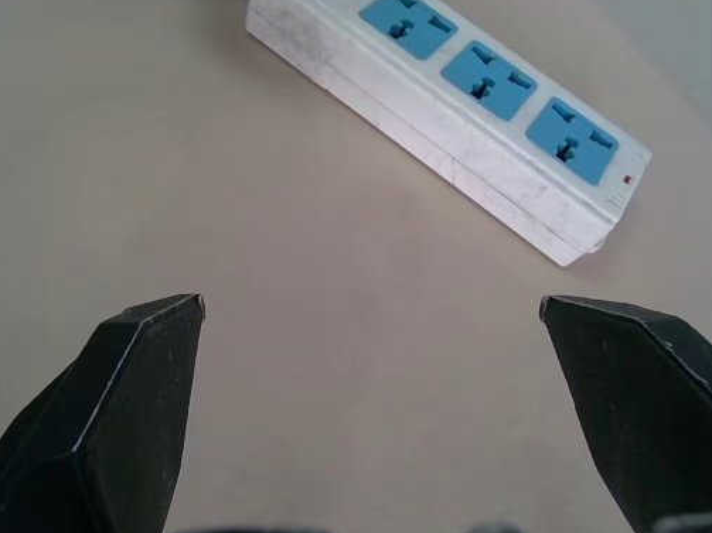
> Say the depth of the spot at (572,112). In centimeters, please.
Somewhere near 26.2 cm.
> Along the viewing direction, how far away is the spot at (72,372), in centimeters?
Its depth is about 6.6 cm.
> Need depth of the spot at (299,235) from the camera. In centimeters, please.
I'd estimate 22.1 cm.
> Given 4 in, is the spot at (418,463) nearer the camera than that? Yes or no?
No.
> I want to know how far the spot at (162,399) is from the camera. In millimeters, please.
Looks like 79 mm.
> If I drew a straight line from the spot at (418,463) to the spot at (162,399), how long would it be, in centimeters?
About 12.7 cm, straight-line.
